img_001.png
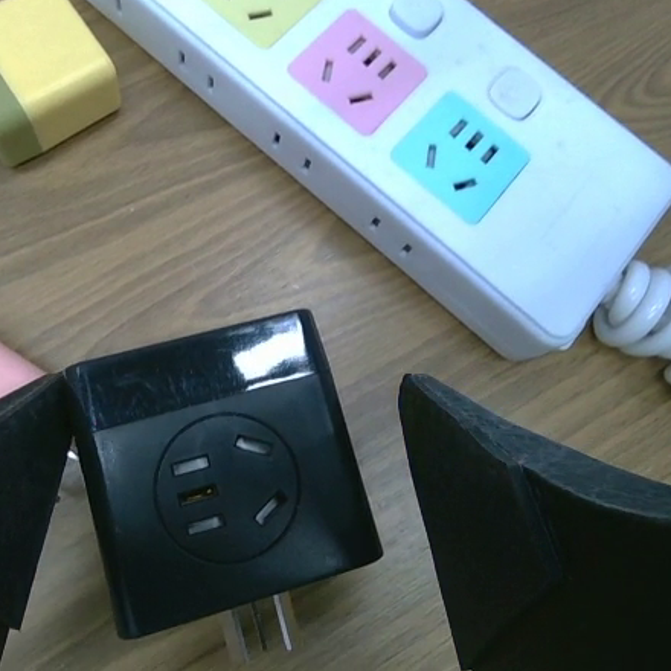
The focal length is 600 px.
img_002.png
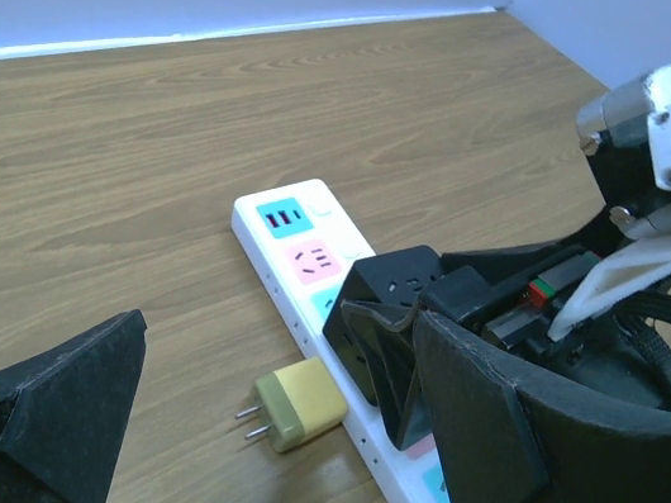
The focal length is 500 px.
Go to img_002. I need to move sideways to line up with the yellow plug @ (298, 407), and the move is 0.006 m to the right.
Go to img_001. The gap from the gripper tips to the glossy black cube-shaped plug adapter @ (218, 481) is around 0.028 m.
